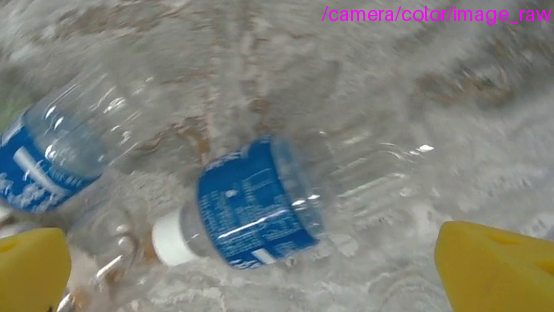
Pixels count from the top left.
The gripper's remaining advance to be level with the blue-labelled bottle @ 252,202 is 0.070 metres.
